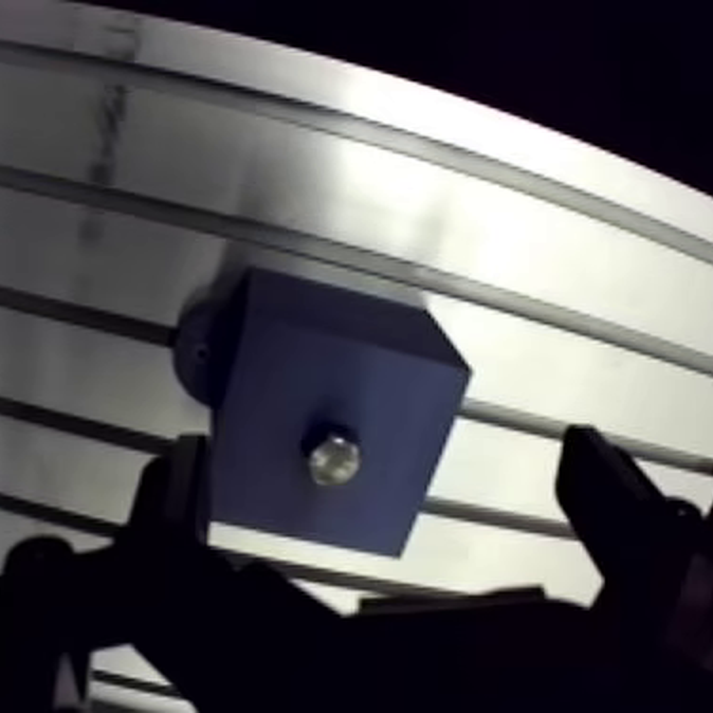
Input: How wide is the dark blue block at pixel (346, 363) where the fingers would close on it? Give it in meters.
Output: Somewhere near 0.074 m.
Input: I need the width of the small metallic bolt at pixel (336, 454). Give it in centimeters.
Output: Close to 1.7 cm.
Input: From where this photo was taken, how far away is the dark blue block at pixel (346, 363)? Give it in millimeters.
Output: About 226 mm from the camera.
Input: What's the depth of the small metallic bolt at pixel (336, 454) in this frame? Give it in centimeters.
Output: Estimated at 22.7 cm.
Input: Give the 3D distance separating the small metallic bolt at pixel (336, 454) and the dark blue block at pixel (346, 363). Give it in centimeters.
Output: My estimate is 2.9 cm.
